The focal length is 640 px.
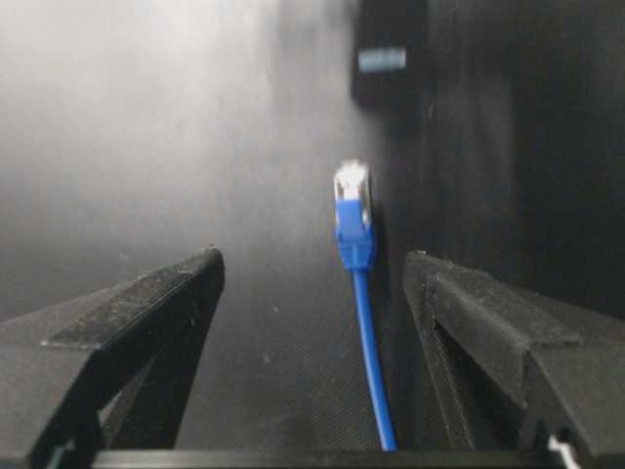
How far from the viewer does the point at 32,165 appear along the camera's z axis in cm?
24.7

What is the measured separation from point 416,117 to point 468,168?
0.027 meters

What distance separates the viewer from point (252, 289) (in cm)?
22.1

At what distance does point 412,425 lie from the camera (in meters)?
0.199

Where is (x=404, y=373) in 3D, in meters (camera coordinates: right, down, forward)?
(0.031, 0.042, 0.204)

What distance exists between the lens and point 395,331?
209mm

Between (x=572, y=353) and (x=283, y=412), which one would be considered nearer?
(x=572, y=353)

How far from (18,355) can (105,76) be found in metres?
0.197

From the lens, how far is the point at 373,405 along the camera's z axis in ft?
0.664

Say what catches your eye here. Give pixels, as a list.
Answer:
- LAN cable (362, 323)

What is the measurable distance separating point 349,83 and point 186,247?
3.43 inches

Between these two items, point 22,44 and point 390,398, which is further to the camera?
point 22,44

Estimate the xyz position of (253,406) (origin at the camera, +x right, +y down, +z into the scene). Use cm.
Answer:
(-1.8, 5.3, 20.7)

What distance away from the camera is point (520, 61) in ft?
0.771

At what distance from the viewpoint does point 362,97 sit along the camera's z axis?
0.784ft

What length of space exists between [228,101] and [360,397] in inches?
4.81

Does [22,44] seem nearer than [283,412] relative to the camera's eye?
No

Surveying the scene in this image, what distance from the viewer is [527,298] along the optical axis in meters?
0.107
